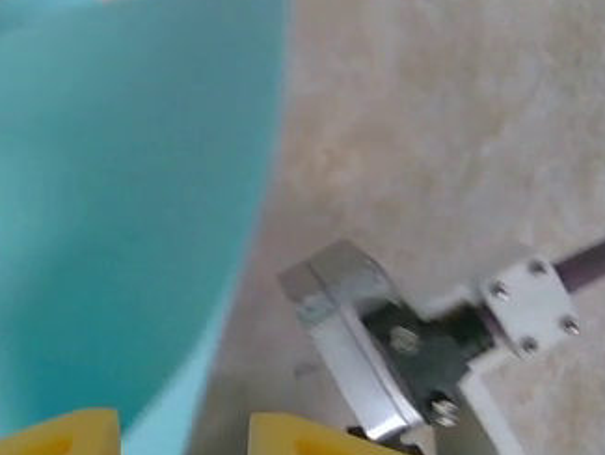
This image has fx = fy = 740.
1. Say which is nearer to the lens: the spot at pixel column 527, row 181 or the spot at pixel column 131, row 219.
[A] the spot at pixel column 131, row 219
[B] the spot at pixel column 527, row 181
[A]
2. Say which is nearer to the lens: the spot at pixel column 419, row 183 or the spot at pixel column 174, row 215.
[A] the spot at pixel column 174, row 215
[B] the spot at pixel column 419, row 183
[A]
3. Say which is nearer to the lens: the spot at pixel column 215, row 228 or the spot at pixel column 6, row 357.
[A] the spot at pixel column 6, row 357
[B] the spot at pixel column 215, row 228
[B]
